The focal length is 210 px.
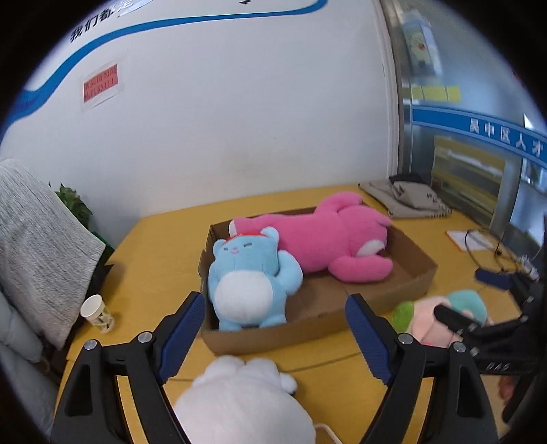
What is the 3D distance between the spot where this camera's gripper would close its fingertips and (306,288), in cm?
30.0

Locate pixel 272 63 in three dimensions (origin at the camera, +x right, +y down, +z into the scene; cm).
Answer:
(-1.0, -69.9, 63.8)

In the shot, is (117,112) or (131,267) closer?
(131,267)

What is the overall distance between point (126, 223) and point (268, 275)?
94.3cm

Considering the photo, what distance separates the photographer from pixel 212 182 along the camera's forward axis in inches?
34.23

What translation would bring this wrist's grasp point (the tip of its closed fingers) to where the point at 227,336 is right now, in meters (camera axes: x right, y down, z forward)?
(-0.064, 0.101, 0.128)

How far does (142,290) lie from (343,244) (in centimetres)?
49.9

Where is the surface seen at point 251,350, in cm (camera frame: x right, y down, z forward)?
(-3.7, 17.8, 29.2)

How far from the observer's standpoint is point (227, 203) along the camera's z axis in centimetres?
88.7

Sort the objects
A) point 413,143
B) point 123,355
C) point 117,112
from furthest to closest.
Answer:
point 413,143 > point 117,112 > point 123,355

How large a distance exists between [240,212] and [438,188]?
3.006ft

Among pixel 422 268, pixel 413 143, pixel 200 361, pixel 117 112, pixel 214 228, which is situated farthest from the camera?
pixel 413 143

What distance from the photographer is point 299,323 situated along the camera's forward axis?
270 mm

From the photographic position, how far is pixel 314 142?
845 mm

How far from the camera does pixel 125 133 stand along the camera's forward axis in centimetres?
67.1

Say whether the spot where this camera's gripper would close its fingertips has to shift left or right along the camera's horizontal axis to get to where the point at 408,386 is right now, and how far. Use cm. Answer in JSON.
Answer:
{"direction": "right", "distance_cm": 4.6}

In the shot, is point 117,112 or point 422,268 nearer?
point 422,268

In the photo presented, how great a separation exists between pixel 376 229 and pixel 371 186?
50.9 cm

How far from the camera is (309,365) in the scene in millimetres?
277

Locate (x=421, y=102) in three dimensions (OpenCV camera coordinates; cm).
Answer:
(70.2, -64.0, 66.4)

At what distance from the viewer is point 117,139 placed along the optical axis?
26.51 inches

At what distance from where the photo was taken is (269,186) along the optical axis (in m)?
0.92

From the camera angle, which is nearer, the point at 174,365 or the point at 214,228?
the point at 174,365

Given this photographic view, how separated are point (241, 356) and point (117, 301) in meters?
0.37

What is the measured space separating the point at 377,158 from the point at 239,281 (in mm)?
953

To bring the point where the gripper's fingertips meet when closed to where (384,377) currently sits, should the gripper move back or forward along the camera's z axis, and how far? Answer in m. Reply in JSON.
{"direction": "back", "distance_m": 0.069}

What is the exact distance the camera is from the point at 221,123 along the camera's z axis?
74.4 cm
